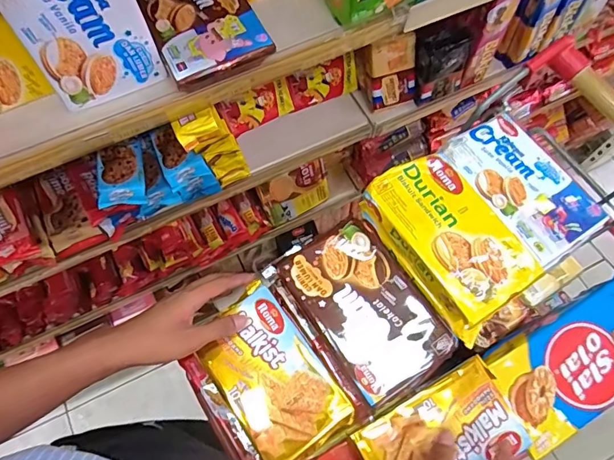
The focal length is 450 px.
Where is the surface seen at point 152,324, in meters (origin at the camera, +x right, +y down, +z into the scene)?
(-0.149, 0.092, 0.435)

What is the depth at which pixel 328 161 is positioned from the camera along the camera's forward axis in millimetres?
1016

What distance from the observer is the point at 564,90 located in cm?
115.2

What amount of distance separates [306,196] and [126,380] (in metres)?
0.849

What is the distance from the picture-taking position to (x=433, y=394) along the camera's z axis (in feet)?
1.648

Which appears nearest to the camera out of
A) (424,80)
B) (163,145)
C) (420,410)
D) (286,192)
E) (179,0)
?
(420,410)

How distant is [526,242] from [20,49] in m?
0.619

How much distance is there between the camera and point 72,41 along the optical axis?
471 mm

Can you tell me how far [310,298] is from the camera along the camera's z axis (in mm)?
517

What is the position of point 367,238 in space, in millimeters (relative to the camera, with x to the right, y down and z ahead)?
(73, 11, 546)

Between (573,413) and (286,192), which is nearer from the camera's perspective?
(573,413)

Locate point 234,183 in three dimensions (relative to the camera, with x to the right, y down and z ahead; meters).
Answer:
(-0.123, -0.079, 0.765)

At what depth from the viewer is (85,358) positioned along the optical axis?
0.401 meters

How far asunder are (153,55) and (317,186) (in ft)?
1.763

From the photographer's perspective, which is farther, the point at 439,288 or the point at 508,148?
the point at 508,148

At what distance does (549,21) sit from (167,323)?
0.841 meters

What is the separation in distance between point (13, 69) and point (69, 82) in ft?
0.230

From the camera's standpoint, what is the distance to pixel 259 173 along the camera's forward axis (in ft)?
2.565

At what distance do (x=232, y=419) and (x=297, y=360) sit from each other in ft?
0.368

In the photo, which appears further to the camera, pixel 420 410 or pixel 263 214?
pixel 263 214

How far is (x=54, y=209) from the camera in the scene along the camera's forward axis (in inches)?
28.11

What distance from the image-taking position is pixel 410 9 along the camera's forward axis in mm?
593

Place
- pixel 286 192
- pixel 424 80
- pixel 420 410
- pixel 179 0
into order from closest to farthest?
pixel 420 410
pixel 179 0
pixel 424 80
pixel 286 192
